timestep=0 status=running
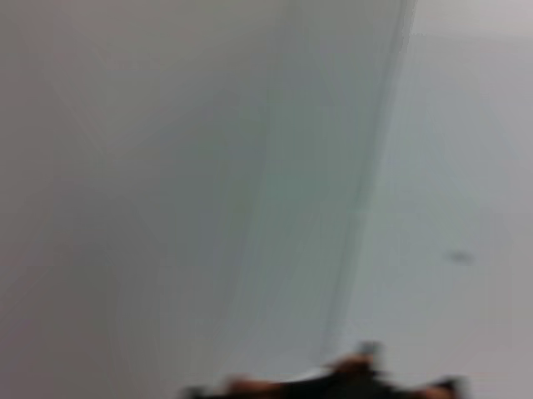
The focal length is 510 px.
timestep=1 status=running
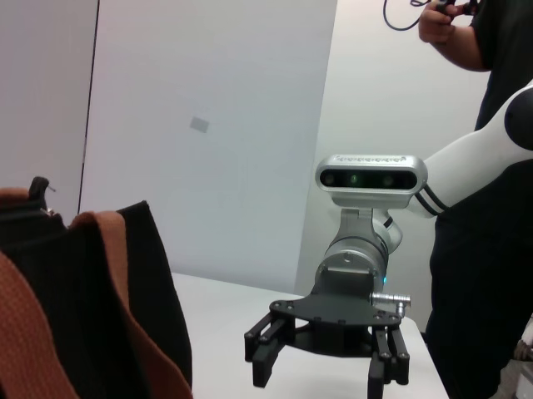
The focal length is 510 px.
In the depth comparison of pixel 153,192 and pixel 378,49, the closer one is pixel 153,192.
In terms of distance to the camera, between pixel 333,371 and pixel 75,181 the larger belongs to pixel 75,181.
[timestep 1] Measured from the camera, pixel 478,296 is 90.2 centimeters away.
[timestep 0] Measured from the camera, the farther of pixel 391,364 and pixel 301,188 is pixel 391,364.
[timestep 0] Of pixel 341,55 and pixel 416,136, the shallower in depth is pixel 341,55.
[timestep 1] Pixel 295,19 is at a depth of 85.8 centimeters.
